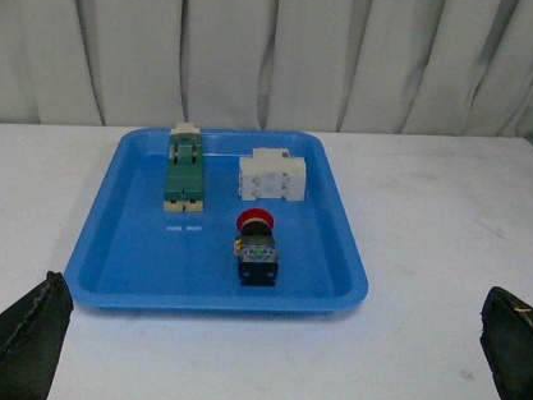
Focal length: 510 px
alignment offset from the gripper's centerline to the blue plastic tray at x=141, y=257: Left: 9 cm, then down: 26 cm.
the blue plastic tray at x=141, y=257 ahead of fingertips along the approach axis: 33 cm.
